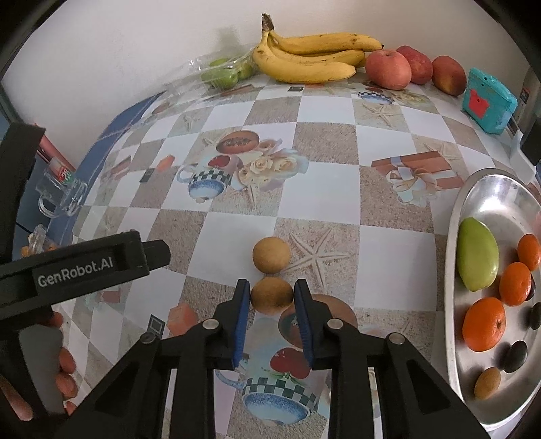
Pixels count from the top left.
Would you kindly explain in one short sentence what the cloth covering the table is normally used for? It is normally used to protect and decorate a table.
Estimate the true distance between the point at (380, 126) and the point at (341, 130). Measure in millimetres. 48
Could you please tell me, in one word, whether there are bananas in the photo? Yes
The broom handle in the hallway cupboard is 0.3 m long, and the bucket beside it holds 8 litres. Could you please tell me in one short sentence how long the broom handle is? The broom handle is 0.3 m long.
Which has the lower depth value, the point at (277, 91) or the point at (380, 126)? point at (380, 126)
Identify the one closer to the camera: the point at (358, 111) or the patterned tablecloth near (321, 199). patterned tablecloth near (321, 199)
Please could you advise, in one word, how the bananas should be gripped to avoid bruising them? Gently
